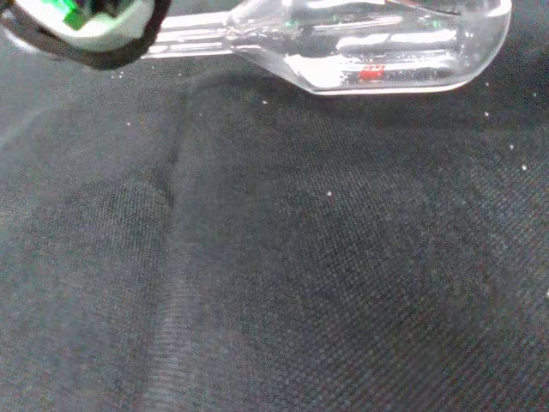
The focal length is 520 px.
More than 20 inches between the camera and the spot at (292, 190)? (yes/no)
No
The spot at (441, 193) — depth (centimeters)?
The depth is 16.1 centimeters.
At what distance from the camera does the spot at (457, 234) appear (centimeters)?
Close to 15.2 centimeters.
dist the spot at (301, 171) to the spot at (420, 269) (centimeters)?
approx 5.3 centimeters
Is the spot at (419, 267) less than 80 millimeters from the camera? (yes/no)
No
